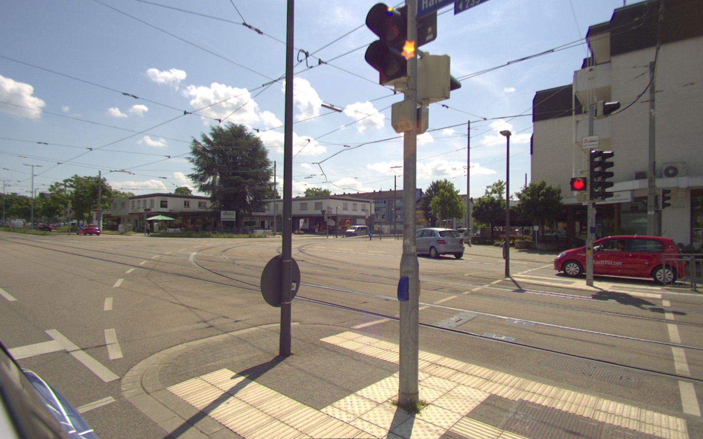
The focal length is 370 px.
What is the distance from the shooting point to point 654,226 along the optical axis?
49.2 feet

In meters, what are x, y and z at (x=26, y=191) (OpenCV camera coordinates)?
(-40.05, -3.20, 45.74)

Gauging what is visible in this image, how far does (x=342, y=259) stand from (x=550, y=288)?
30.6 ft

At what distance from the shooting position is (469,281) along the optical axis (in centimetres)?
1037

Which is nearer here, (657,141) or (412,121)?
(412,121)

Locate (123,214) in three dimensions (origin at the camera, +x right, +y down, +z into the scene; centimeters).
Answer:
(-4643, -68, 7610)

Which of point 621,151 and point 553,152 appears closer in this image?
point 621,151

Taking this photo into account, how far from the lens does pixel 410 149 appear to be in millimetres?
2989

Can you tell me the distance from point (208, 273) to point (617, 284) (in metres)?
12.0

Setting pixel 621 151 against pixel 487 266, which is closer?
pixel 487 266

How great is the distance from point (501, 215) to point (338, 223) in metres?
41.2

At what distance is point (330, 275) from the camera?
37.2ft

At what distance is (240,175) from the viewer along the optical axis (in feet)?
197

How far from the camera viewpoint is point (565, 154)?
93.4ft

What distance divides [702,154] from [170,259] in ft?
79.6

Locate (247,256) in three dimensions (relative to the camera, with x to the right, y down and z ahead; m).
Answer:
(-5.01, 1.87, 18.55)

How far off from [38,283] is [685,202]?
24.3 m

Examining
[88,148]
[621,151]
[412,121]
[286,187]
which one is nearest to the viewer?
[412,121]

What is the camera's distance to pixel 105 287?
8538 mm

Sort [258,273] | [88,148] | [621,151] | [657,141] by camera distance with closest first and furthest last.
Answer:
[258,273]
[657,141]
[88,148]
[621,151]

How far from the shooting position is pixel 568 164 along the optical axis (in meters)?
28.3

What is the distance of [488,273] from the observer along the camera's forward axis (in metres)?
12.4

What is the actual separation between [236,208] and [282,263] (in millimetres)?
50924
